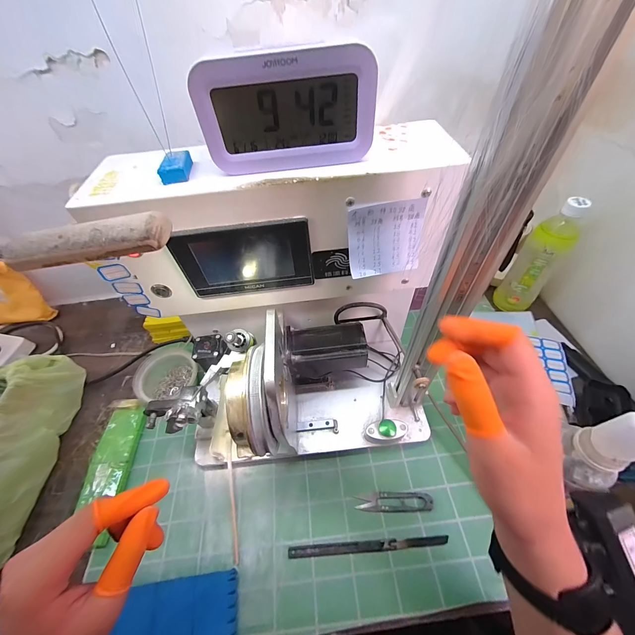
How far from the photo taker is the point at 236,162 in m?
0.240

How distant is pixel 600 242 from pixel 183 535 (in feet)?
2.490

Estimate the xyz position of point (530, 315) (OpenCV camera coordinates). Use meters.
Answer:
(0.393, -0.003, 0.518)

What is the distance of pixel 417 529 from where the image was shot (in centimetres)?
35.7

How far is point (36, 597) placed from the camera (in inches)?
7.21

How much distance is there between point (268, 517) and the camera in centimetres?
37.7

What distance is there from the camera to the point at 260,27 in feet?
1.158

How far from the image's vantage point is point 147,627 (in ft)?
0.987

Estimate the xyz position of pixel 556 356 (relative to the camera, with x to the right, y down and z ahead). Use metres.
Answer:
(0.397, 0.065, 0.466)

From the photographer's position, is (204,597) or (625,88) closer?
(204,597)

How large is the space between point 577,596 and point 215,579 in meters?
0.345

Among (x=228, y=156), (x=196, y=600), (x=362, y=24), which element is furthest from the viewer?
(x=362, y=24)

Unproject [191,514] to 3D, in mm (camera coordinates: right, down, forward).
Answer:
(-174, 271, 387)

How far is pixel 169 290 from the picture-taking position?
320 millimetres

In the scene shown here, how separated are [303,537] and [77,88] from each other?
2.165 feet

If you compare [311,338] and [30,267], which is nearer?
[30,267]

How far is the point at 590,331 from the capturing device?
48.7 cm

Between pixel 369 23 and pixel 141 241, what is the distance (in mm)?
429

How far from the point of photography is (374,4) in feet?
1.143

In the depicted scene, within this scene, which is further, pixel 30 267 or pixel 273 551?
pixel 273 551

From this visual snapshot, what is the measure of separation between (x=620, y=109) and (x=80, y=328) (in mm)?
1030

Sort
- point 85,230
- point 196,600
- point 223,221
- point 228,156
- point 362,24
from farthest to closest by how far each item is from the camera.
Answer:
point 362,24, point 196,600, point 223,221, point 228,156, point 85,230

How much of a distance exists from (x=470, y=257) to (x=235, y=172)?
20.5cm
